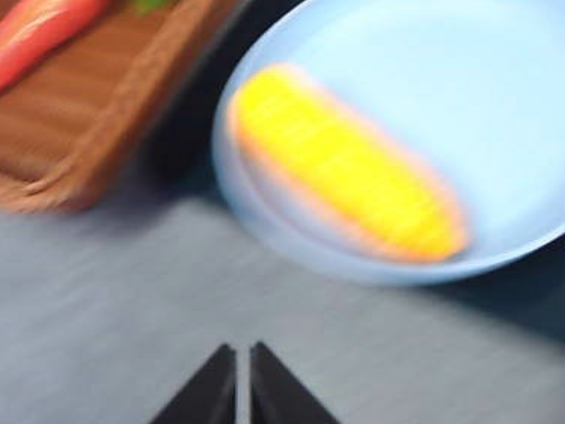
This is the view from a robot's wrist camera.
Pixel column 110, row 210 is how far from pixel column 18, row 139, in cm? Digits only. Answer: 8.3
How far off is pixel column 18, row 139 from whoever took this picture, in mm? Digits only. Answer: 411
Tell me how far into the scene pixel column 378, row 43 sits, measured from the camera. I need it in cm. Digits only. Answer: 39.7
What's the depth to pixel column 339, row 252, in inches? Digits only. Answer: 12.6
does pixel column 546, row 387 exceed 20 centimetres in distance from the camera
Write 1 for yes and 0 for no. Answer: 1
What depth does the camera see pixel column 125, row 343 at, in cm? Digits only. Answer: 33.6
